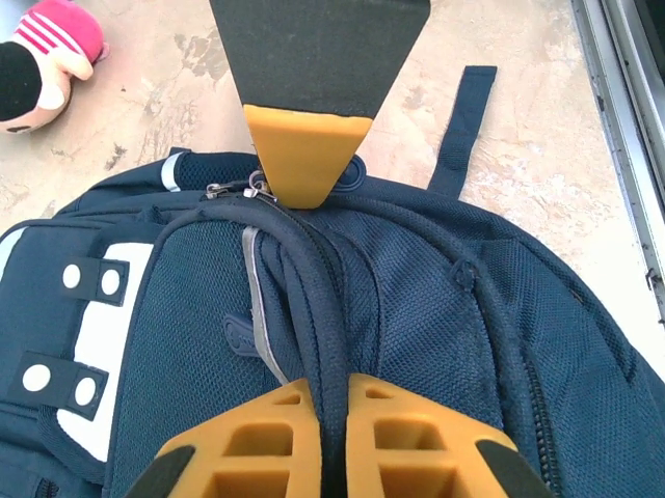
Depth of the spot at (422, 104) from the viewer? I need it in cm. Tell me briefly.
The camera sees the spot at (422, 104) at a depth of 32.1 cm.

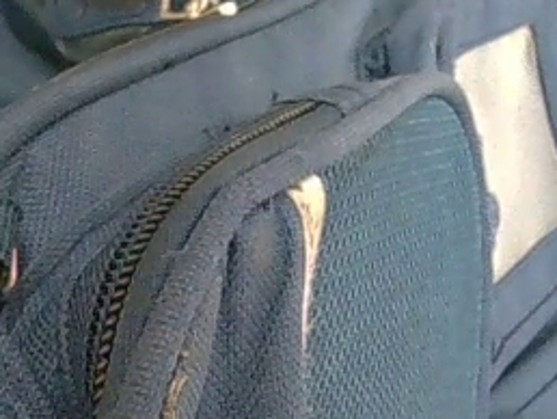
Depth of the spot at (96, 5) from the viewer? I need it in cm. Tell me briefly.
The camera sees the spot at (96, 5) at a depth of 19.9 cm.

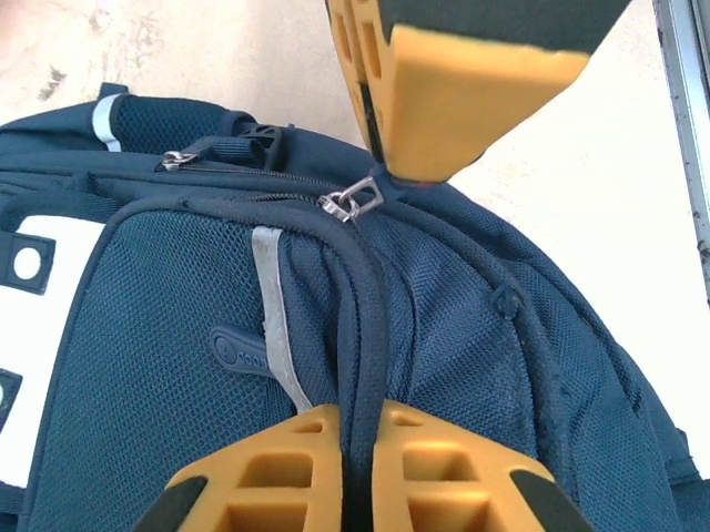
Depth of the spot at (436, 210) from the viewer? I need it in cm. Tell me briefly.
The camera sees the spot at (436, 210) at a depth of 15.3 cm.

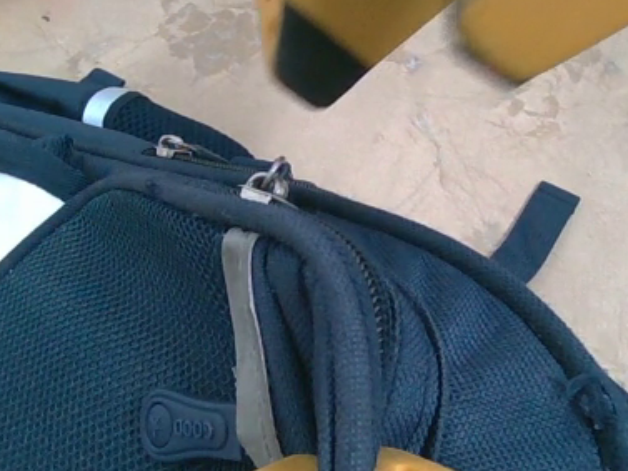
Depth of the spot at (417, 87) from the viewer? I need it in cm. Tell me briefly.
The camera sees the spot at (417, 87) at a depth of 42.7 cm.

